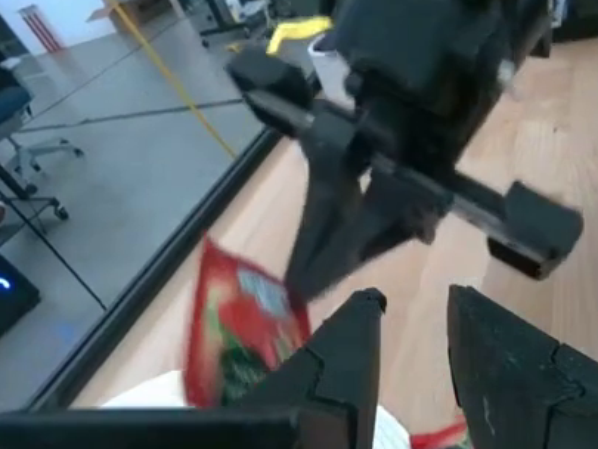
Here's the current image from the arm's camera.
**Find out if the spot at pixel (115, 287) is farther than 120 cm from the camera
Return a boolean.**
True

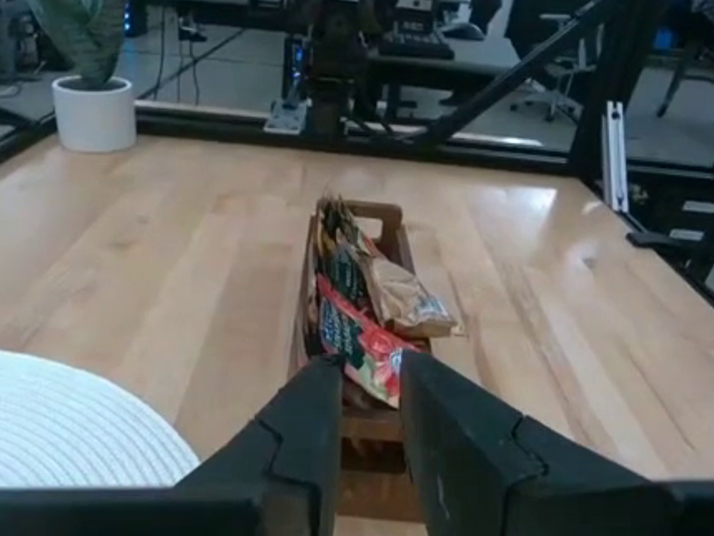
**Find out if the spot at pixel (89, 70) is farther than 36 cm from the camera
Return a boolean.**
True

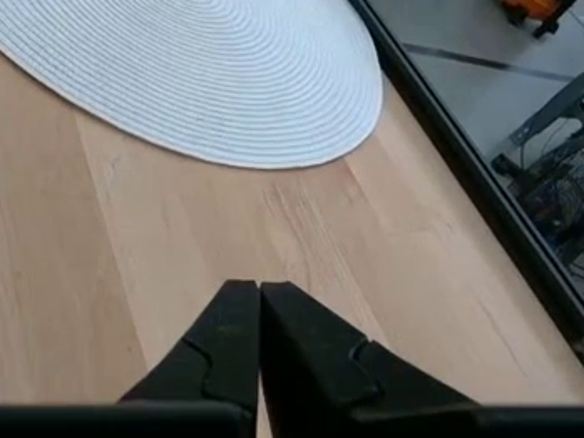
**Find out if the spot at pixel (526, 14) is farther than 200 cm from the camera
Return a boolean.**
True

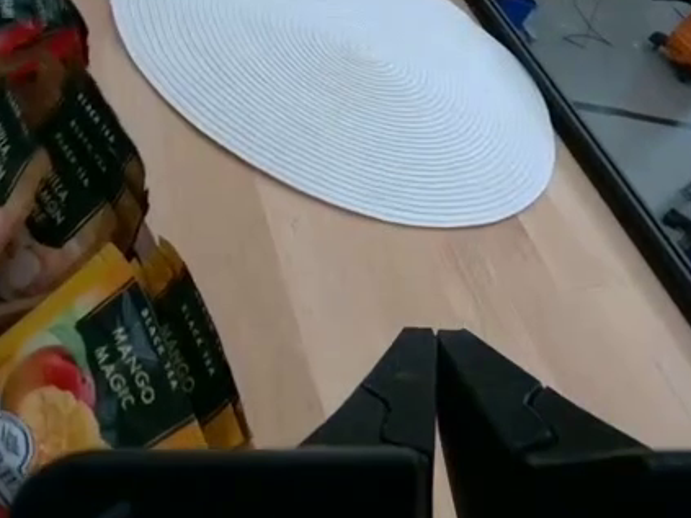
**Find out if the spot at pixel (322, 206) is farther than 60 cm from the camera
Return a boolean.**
False

